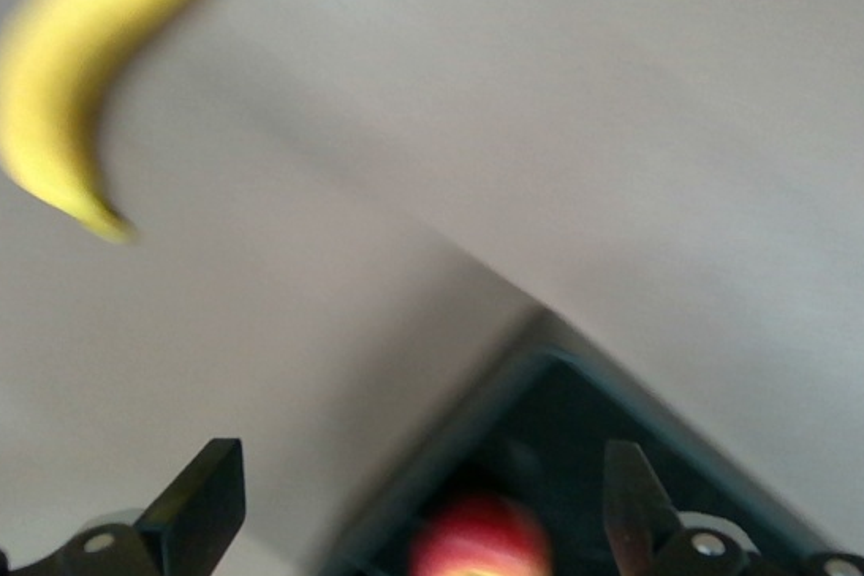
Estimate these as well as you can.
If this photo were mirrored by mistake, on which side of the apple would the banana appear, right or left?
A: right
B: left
A

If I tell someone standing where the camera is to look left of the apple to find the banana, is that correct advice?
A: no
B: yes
B

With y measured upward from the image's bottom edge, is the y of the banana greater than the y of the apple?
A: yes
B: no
A

